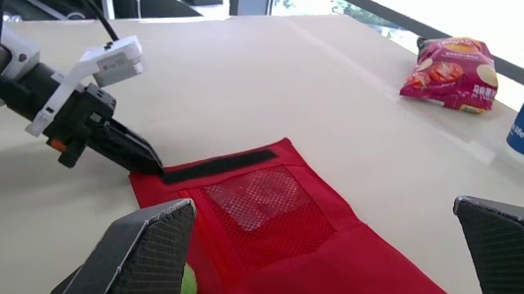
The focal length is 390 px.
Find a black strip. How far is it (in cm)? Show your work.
Pixel: (229, 163)
Edges: (163, 179), (274, 152)
Size in pixels = sqrt((274 - 163)^2 + (179 - 152)^2) = 114 px
Physical size: about 12.4 cm
Distance = focal length * physical size / size in pixels = 390 * 12.4 / 114 = 42.4 cm
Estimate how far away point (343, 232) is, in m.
0.346
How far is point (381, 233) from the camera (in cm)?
36.9
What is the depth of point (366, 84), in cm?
63.1
